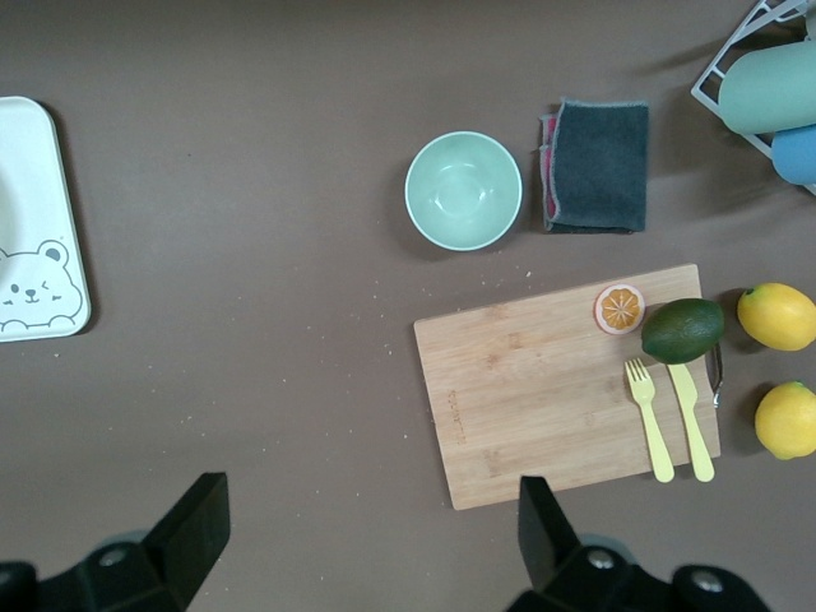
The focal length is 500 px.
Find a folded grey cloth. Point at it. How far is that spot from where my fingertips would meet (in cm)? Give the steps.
Where the fingertips would meet: at (378, 487), depth ≈ 16.4 cm
Folded grey cloth: at (594, 165), depth ≈ 53.4 cm
Ahead = object depth - fingertip depth = 53.4 - 16.4 = 37.0 cm
Right of the fingertips ≈ 21.0 cm
Down from the fingertips ≈ -21.5 cm
Total distance = sqrt(ahead^2 + right^2 + down^2) = sqrt(37.0^2 + 21.0^2 + (-21.5)^2) = 47.7 cm
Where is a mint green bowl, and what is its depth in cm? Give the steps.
Location: (464, 189)
Opposite edges: (463, 131), (463, 250)
Size in the image = 250 - 131 = 119 px
Real size ≈ 12.1 cm
Distance = focal length * real size / size in the image = 500 * 12.1 / 119 = 50.8 cm
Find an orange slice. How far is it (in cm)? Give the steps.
Location: (621, 309)
Opposite edges: (593, 309), (645, 309)
Size in the image = 645 - 593 = 52 px
Real size ≈ 5.9 cm
Distance = focal length * real size / size in the image = 500 * 5.9 / 52 = 56.7 cm
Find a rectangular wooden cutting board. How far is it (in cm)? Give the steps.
Location: (560, 383)
Opposite edges: (554, 293), (594, 484)
Size in the image = sqrt((594 - 554)^2 + (484 - 293)^2) = 195 px
Real size ≈ 23.9 cm
Distance = focal length * real size / size in the image = 500 * 23.9 / 195 = 61.3 cm
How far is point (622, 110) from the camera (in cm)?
53.0
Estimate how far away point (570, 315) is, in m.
0.563
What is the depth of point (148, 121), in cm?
54.9
